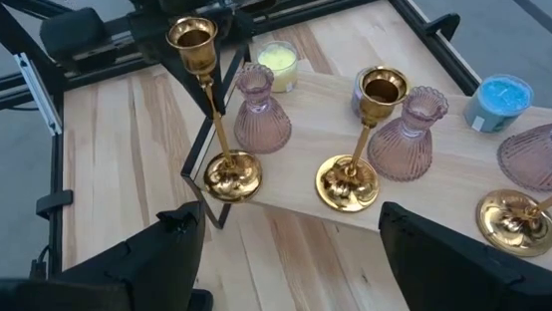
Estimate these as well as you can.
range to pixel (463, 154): 36.4cm
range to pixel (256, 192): 35.7cm
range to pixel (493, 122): 35.9cm
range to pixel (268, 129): 36.7cm
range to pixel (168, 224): 8.3cm
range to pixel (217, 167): 37.0cm
